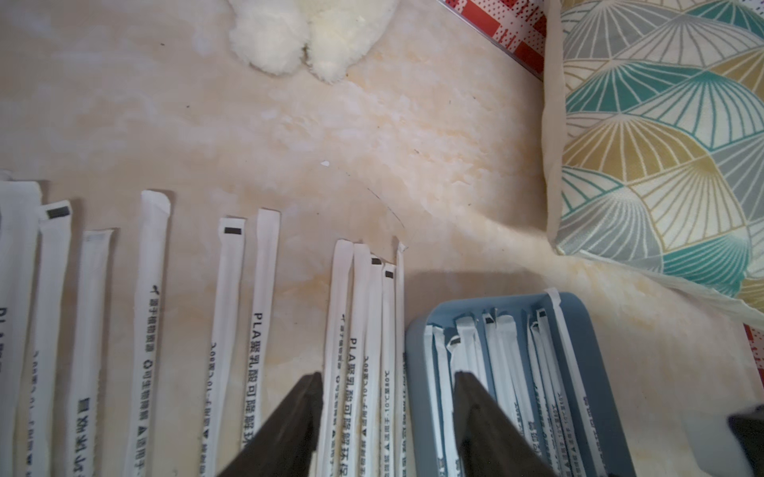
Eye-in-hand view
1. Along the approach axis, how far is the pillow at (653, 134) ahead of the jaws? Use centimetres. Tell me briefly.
Roughly 16.9 cm ahead of the tips.
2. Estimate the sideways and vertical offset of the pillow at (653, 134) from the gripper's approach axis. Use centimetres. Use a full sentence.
Move the gripper 21.9 cm to the right and 5.8 cm up.
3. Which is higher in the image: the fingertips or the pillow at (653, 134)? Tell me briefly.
The pillow at (653, 134) is higher in the image.
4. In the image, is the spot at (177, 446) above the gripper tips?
No.
